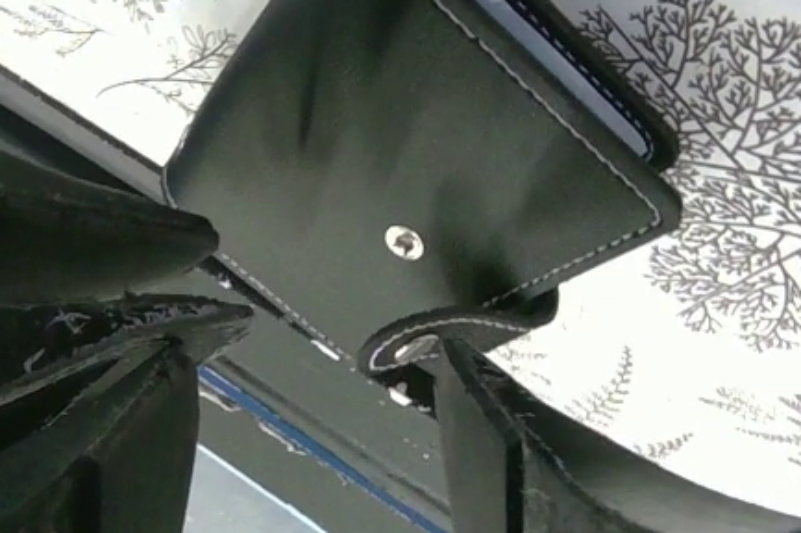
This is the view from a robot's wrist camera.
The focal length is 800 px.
Question: Is the card holder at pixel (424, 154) inside 24 mm of the manipulator's finger tips?
Answer: nope

